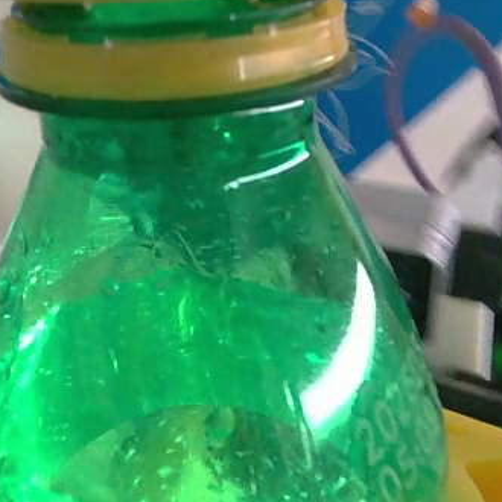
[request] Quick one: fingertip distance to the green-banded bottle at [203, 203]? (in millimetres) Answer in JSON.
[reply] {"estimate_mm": 44}
